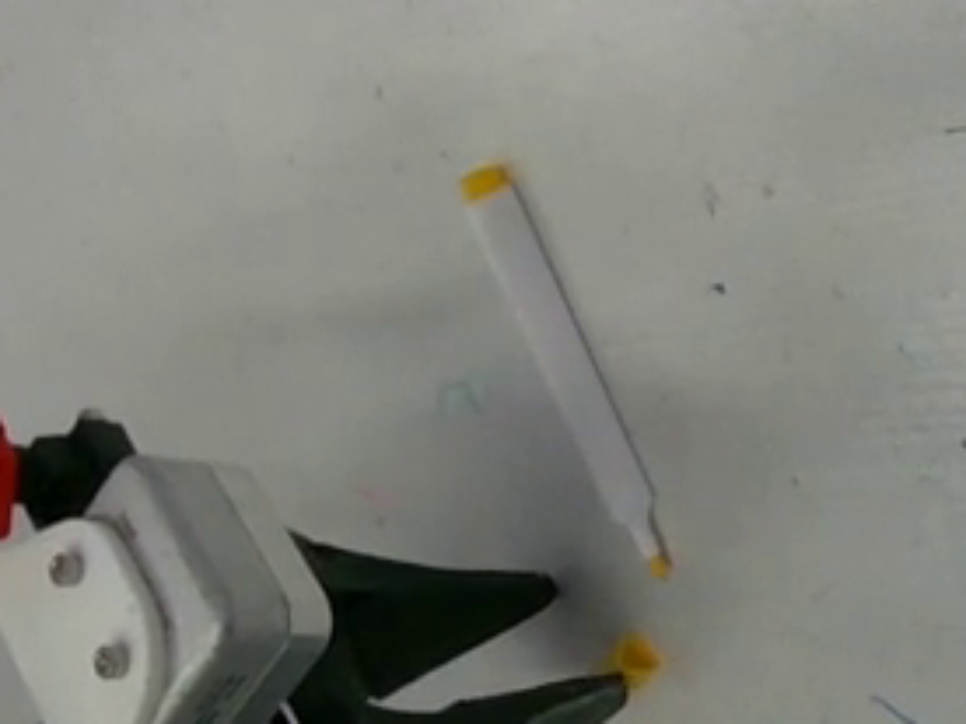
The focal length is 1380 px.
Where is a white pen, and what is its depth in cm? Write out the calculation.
Position in the image: (495, 204)
Edges: (476, 169), (664, 576)
Size in pixels = sqrt((664 - 476)^2 + (576 - 169)^2) = 448 px
Real size: about 11.3 cm
Distance from the camera = focal length * real size / size in pixels = 1380 * 11.3 / 448 = 34.8 cm
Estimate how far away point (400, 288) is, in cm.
37.9
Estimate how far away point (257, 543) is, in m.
0.236
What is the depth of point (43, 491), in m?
0.236
